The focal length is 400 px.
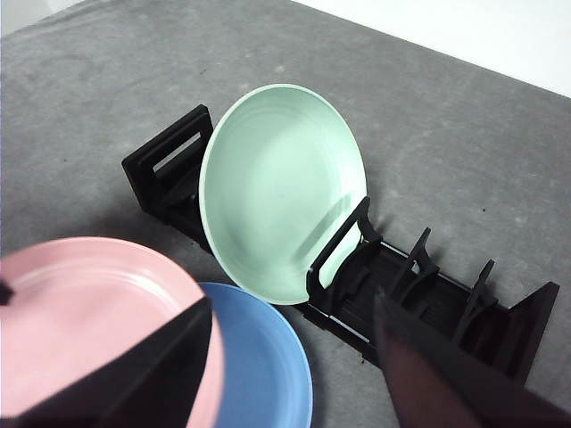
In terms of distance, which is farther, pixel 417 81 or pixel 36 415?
pixel 417 81

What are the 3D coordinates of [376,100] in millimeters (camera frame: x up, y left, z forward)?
(169, -127, 606)

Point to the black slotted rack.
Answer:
[393, 284]

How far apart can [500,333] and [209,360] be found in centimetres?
25.2

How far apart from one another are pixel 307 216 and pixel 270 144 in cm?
8.4

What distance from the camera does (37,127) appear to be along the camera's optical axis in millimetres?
555

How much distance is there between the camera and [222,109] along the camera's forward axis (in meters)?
0.59

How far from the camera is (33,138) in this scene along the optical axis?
541 millimetres

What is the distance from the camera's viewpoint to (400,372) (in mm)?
99

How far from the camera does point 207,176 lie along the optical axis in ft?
1.02

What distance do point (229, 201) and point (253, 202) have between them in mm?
30

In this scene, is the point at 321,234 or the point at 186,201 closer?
the point at 321,234

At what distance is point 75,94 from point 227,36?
0.889ft

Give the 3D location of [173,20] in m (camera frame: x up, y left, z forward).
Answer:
(0.353, 0.218, 0.740)

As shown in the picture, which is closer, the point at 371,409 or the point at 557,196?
the point at 371,409

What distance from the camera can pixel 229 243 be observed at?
1.104 feet

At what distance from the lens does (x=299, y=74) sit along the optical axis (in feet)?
2.11

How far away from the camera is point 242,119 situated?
13.42 inches
